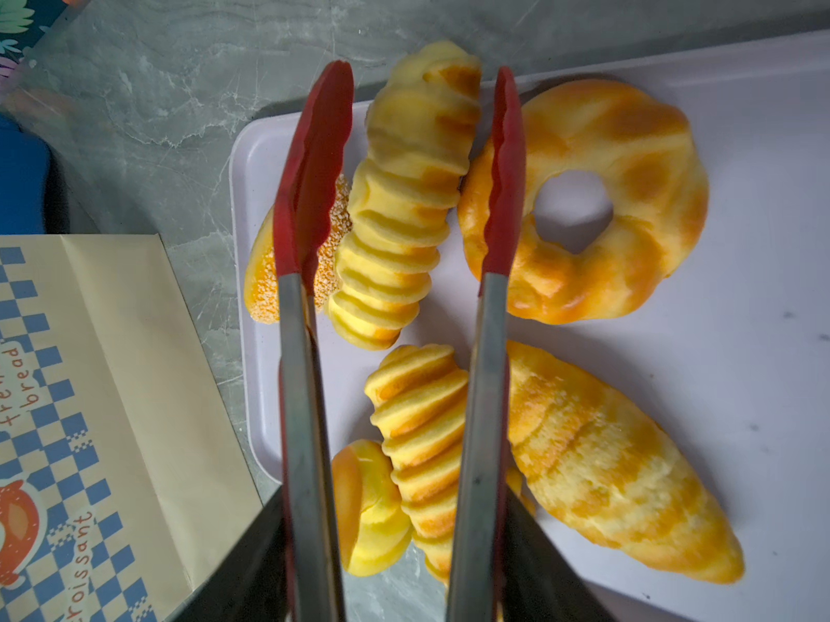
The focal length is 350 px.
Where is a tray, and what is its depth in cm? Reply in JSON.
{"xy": [736, 357], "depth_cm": 16.1}
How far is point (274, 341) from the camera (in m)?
0.29
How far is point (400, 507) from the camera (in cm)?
18.9
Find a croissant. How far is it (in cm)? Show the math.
Location: (612, 478)
Endpoints: (577, 530), (651, 420)
Size in the image = sqrt((651 - 577)**2 + (530 - 420)**2) = 133 px
Actual size ~ 5.9 cm
Depth = focal length * actual size / size in the image = 350 * 5.9 / 133 = 15.5 cm
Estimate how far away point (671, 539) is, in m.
0.15
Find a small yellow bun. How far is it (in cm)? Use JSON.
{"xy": [373, 523], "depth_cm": 18.9}
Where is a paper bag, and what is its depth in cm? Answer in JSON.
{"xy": [65, 497], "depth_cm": 22.5}
